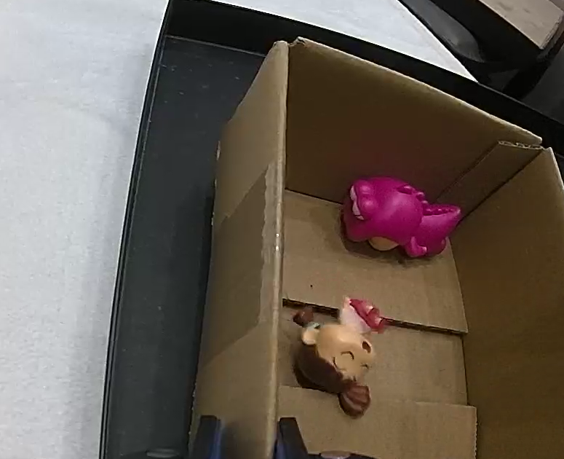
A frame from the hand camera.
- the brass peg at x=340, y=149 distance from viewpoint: Not in view
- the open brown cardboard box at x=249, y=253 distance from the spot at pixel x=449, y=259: 0.157 m
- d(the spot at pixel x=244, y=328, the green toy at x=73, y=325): Not in the image
